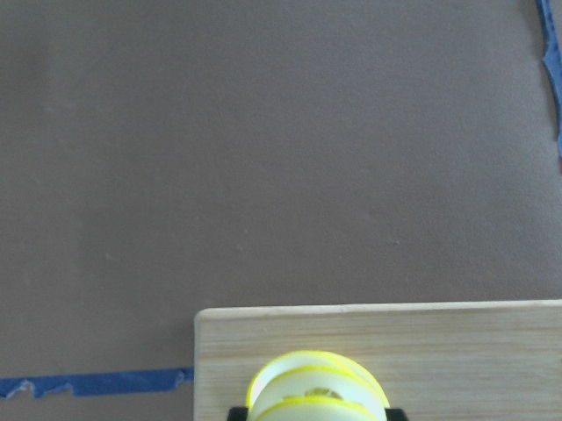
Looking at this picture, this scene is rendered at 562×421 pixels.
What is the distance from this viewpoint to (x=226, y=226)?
0.203m

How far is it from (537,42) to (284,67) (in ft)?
0.431

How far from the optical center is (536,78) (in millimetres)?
206

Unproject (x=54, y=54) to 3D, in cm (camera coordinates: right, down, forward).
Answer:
(-12.7, -8.6, 22.5)

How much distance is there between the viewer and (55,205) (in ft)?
0.690

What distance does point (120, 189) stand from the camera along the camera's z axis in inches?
8.26

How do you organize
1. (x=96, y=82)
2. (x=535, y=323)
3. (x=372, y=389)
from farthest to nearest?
(x=96, y=82)
(x=535, y=323)
(x=372, y=389)

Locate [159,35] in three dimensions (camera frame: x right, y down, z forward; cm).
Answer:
(-6.8, -9.6, 22.3)

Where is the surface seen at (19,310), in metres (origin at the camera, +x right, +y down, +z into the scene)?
(-0.131, 0.051, 0.202)

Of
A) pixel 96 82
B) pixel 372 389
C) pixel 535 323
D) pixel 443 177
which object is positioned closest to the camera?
pixel 372 389

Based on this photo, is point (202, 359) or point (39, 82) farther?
point (39, 82)

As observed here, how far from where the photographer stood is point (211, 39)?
0.221 metres

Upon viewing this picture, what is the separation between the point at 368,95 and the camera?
0.210 metres

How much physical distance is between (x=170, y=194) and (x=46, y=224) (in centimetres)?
6.7

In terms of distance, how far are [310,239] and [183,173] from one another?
74mm

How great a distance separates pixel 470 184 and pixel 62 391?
0.726 ft

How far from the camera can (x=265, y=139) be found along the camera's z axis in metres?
0.210

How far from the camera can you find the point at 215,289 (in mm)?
198

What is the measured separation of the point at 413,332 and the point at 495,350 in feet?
0.113

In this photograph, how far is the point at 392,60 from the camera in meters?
0.213

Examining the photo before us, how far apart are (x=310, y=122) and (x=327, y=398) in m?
0.132

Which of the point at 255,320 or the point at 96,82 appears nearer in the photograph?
the point at 255,320

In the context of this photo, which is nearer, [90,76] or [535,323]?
[535,323]
